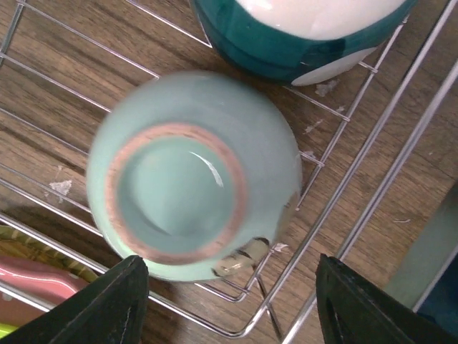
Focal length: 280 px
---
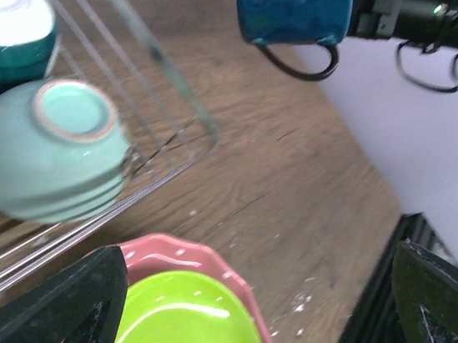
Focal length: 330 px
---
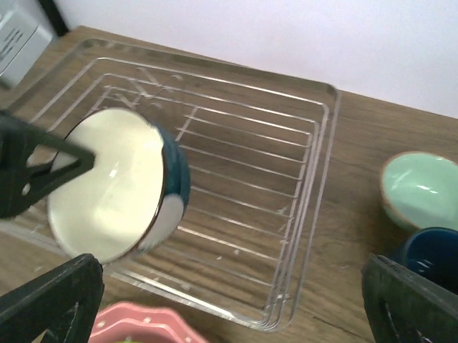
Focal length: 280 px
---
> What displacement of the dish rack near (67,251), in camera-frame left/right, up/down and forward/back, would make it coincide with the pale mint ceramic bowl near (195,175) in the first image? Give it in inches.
Right: 3.6 inches, then up: 2.0 inches, then back: 3.1 inches.
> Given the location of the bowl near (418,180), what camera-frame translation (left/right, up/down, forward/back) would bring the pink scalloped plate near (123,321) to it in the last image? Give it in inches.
Right: 14.2 inches, then up: 5.5 inches, then forward: 3.7 inches.
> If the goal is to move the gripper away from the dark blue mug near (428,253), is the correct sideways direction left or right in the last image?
Left.
